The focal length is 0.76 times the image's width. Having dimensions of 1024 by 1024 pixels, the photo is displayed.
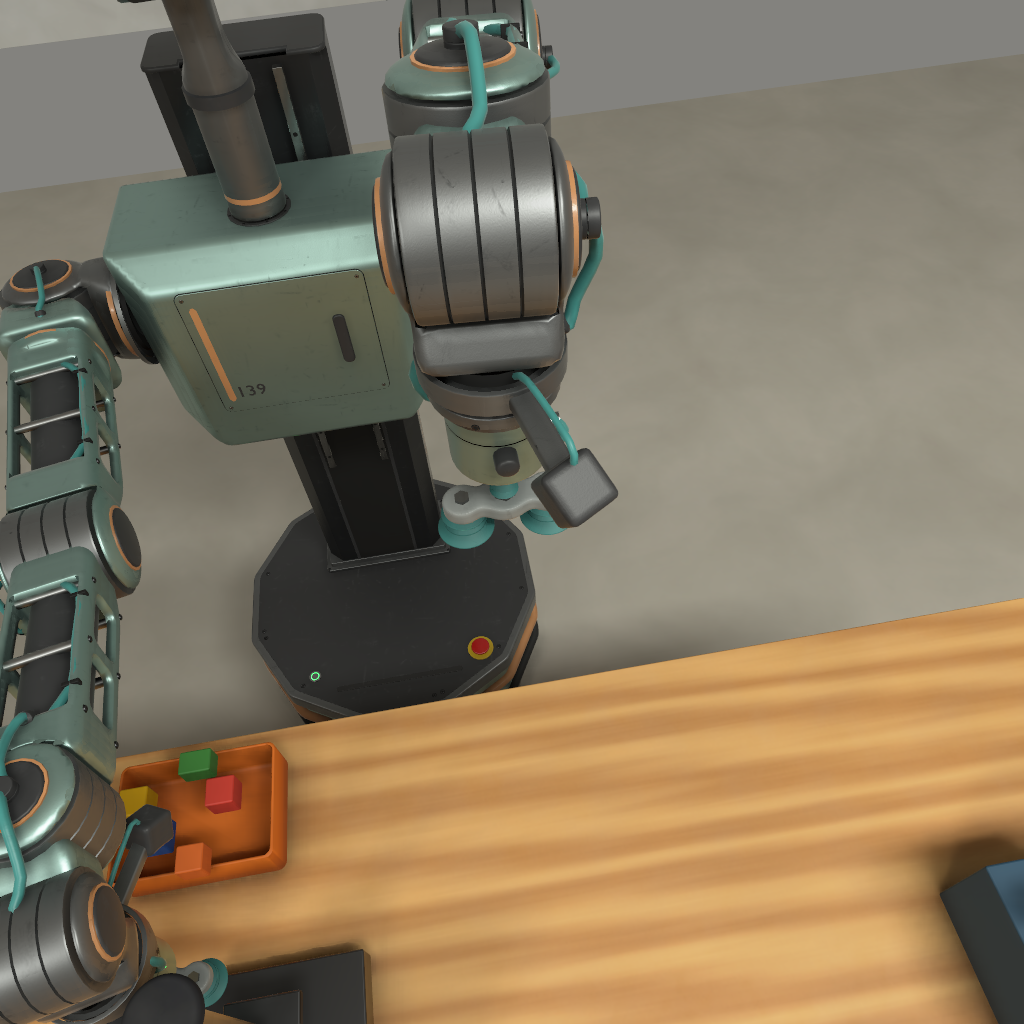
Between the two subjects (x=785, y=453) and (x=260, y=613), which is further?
(x=785, y=453)

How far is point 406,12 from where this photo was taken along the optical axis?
528mm

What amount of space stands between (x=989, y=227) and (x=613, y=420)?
4.963 feet

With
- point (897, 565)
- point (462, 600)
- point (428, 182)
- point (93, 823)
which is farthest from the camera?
point (897, 565)

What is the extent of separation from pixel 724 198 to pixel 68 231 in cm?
234.8

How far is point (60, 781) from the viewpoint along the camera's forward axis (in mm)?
475

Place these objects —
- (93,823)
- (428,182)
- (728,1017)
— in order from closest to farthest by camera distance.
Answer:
(428,182) < (93,823) < (728,1017)

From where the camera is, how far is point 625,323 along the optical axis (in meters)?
2.379

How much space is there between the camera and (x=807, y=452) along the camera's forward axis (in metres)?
2.035

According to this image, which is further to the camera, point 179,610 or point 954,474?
point 954,474

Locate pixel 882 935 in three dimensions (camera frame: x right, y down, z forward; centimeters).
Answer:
(32.6, 37.3, 69.4)

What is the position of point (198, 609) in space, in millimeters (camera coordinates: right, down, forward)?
(-734, 228, 1845)

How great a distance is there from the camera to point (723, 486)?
1982 mm

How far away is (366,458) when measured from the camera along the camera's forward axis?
1.352 meters

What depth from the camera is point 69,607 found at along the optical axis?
0.608 metres

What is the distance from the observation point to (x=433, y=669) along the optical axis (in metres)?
1.440

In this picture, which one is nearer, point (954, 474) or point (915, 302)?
point (954, 474)

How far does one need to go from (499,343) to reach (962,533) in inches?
73.63

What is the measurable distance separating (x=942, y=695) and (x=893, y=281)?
198.1cm

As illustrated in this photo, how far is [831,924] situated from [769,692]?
222 millimetres

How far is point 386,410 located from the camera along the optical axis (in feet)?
3.303

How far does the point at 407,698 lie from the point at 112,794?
2.958ft

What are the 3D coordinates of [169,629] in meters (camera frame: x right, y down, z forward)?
(-0.789, 0.271, 1.817)
